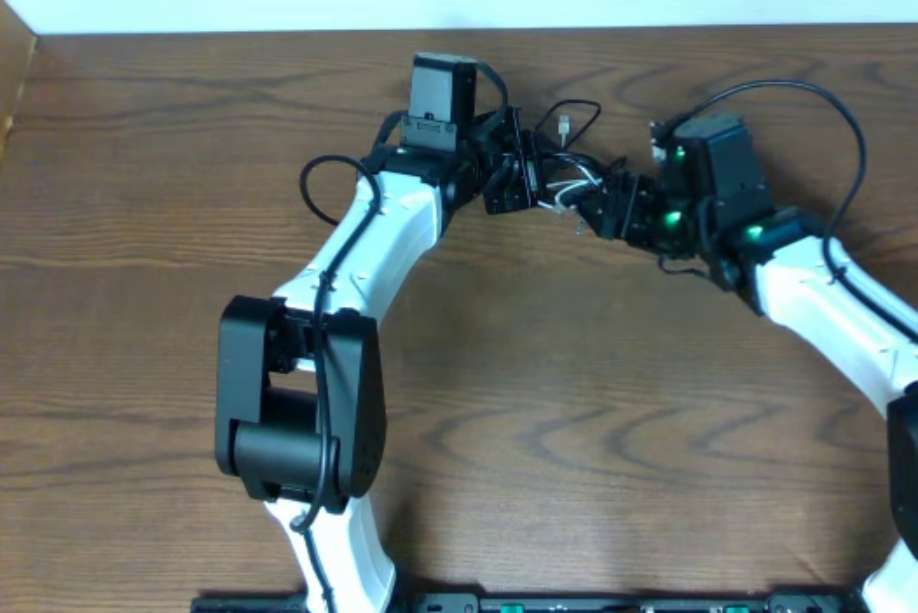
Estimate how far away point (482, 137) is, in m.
0.771
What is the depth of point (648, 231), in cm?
76.6
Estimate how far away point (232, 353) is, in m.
0.489
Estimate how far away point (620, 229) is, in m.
0.753
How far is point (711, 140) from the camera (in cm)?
64.2
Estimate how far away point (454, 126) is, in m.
0.691
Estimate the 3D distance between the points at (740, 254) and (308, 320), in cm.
32.8
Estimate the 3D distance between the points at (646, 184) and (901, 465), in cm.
37.3
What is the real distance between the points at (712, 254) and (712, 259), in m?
0.005
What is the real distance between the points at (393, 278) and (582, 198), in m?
0.302
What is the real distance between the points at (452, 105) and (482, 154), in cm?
7.3
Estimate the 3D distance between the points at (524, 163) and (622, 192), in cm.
10.2
